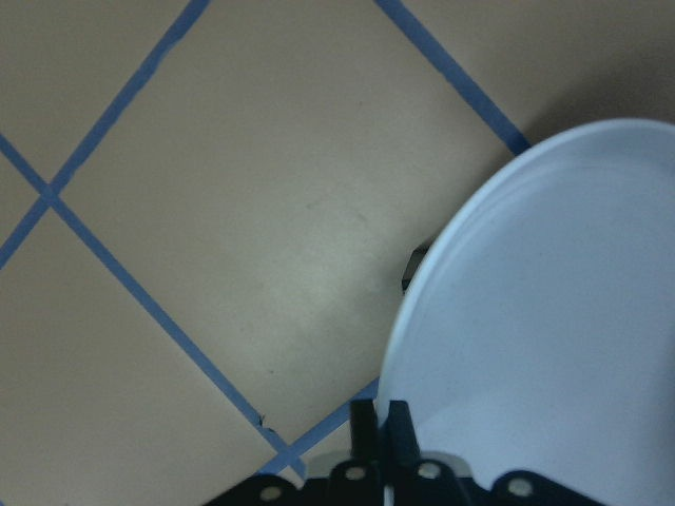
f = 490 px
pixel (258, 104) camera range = 11 inches
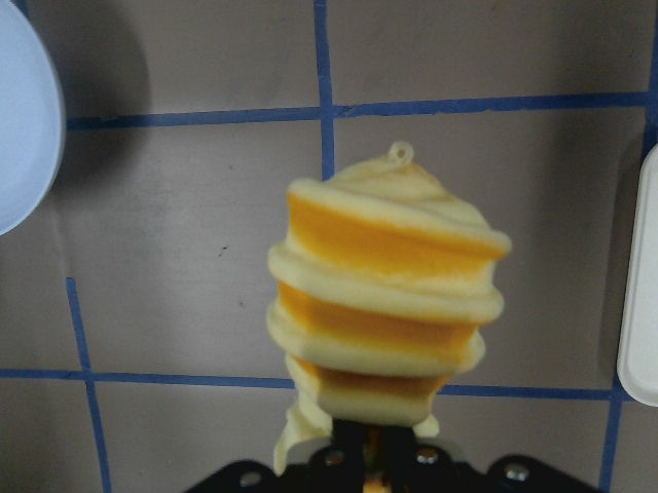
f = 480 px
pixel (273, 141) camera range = 15 inches
